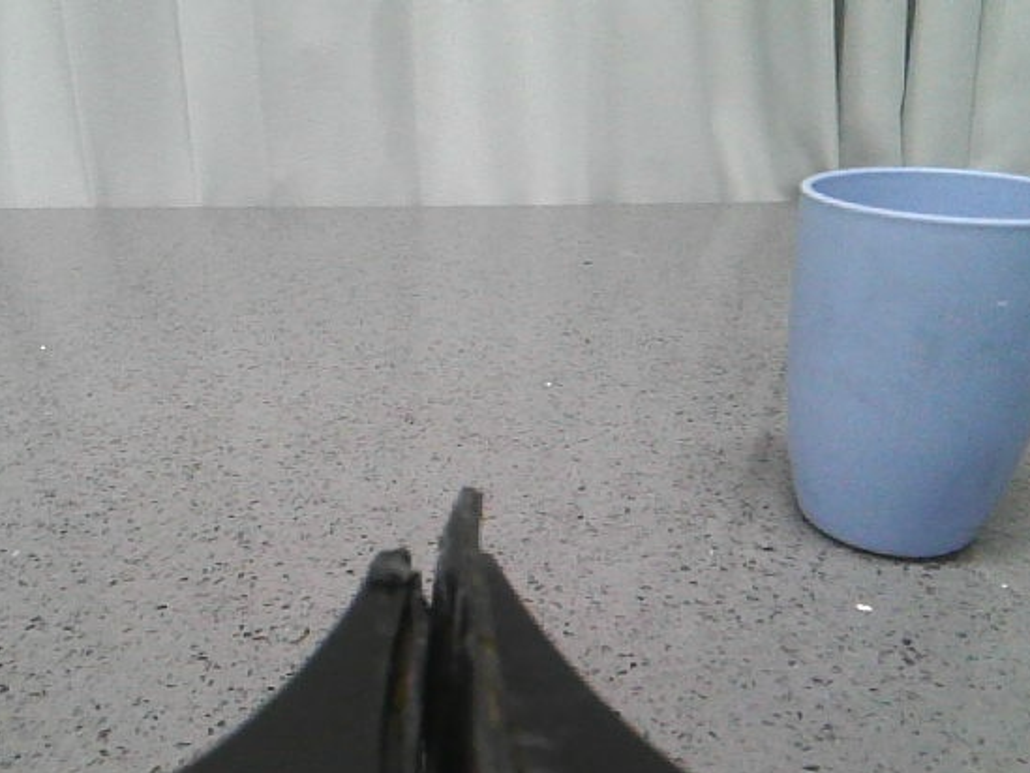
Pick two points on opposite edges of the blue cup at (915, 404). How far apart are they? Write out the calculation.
Physical span ≈ 12.1 cm
Opposite edges: (915, 169), (915, 556)
Span in pixels = 556 − 169 = 387 px
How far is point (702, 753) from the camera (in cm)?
21.0
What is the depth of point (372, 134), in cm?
74.6
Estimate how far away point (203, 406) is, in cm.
39.6
